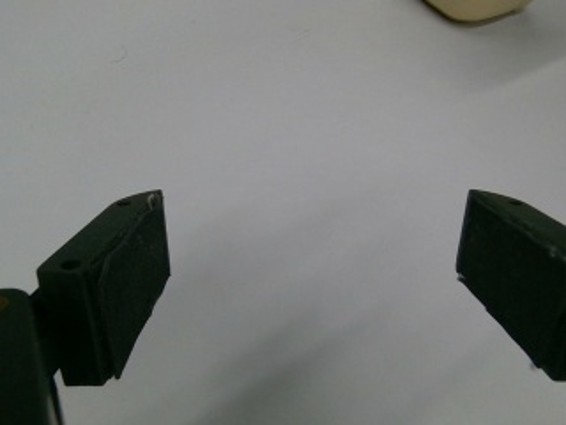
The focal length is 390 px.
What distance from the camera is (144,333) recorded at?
138 mm

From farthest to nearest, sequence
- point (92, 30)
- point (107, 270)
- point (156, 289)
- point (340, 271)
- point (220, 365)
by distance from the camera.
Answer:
point (92, 30)
point (340, 271)
point (220, 365)
point (156, 289)
point (107, 270)

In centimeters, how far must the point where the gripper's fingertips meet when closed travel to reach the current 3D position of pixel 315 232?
6.1

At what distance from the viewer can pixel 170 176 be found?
0.178m

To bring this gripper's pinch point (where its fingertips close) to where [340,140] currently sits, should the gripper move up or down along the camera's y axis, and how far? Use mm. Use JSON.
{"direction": "up", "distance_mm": 32}

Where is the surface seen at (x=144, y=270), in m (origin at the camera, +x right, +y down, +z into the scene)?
(-0.032, 0.013, 0.088)

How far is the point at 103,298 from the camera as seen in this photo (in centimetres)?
7.0

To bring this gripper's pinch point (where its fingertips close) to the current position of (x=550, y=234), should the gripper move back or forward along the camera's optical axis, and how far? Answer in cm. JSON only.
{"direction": "back", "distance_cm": 3.1}

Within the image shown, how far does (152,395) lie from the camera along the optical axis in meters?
0.127

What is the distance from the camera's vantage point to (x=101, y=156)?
181 mm

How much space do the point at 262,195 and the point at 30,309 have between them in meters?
0.117

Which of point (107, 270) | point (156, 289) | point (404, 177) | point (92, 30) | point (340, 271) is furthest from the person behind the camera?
point (92, 30)

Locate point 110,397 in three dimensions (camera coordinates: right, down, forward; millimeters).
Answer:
(-56, 61, 126)

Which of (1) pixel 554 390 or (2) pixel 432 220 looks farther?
(2) pixel 432 220

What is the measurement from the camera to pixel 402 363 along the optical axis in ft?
0.453

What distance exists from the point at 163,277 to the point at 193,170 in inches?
3.53

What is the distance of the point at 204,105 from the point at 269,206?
7.3 centimetres

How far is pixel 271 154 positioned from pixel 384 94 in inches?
3.23

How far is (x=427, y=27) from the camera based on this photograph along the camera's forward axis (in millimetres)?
264

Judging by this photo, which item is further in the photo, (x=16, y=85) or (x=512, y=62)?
(x=512, y=62)

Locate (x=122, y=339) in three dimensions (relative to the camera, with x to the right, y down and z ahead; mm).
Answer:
(-32, 25, 77)

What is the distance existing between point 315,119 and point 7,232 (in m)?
0.150

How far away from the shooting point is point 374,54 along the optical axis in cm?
24.2

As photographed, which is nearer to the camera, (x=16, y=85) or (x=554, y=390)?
(x=554, y=390)

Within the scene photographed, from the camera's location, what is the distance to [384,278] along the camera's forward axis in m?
0.156

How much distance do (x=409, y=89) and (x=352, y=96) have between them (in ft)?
0.118

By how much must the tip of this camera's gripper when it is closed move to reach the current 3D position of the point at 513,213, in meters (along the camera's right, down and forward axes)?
(0.045, 0.005, -0.023)
